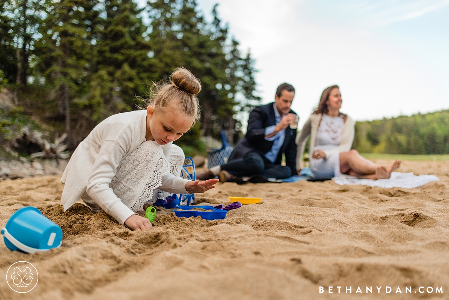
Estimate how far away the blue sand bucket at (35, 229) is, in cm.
114.2
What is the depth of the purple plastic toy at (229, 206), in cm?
198.9
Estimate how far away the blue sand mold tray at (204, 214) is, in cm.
176.4
